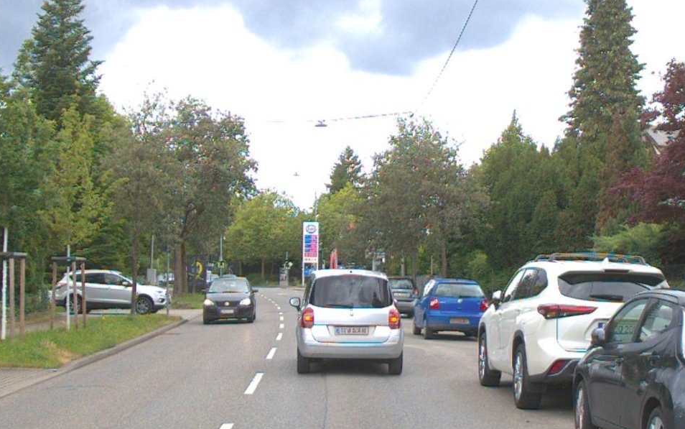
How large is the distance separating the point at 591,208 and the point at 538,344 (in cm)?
3090

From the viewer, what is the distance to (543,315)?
1319 centimetres

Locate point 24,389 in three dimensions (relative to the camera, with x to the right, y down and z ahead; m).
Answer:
(-4.59, 2.40, 16.78)

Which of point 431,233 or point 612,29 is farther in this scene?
point 612,29

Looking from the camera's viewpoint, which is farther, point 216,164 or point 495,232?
point 216,164

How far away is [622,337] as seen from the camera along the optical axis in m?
10.5

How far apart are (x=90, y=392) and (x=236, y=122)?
47509 millimetres

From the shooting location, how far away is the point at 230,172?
60574 mm

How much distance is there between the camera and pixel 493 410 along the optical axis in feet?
44.4

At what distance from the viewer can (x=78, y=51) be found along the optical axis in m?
60.5

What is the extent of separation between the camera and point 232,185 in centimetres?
6509

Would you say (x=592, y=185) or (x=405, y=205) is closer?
(x=592, y=185)

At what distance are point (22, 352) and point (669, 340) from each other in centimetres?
1367

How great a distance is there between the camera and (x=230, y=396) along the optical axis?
50.0 ft

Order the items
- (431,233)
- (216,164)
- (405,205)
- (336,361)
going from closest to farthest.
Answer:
(336,361) < (431,233) < (405,205) < (216,164)

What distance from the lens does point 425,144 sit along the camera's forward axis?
45.7 metres

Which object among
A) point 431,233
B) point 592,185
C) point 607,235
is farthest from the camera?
point 431,233

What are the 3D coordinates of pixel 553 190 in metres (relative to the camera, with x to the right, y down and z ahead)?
(8.08, -0.90, 44.21)

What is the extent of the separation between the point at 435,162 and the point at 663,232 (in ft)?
54.2

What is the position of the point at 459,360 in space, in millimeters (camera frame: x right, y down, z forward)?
(2224, 2650, 21951)

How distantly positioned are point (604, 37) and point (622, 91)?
116 inches

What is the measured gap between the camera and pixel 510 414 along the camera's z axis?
1307 cm

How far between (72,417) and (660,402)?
7.12 m
